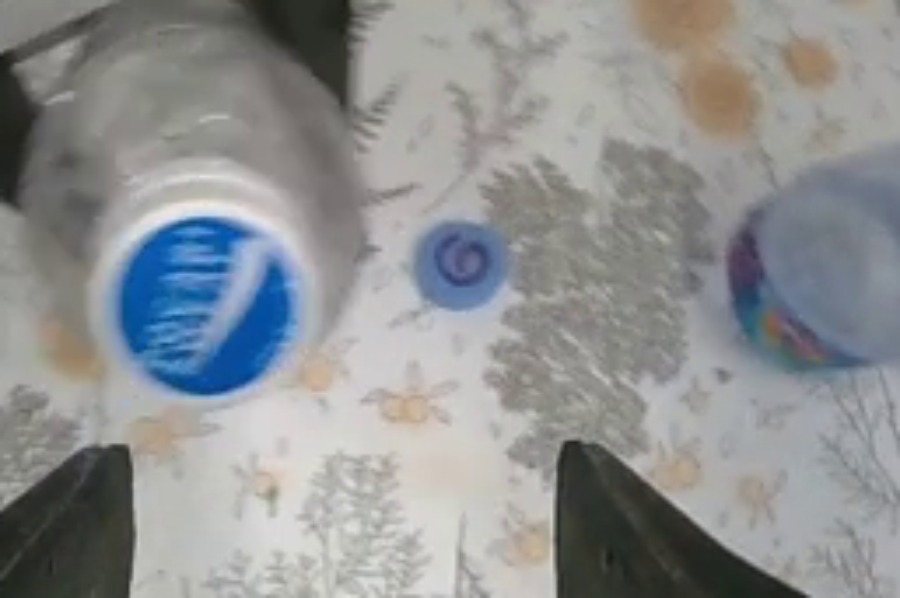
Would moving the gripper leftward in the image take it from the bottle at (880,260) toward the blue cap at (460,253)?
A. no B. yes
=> B. yes
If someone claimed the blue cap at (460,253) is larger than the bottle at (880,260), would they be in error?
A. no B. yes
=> B. yes
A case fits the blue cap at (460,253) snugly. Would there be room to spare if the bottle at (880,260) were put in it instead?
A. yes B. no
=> B. no
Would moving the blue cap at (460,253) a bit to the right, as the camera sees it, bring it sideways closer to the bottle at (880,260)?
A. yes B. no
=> A. yes
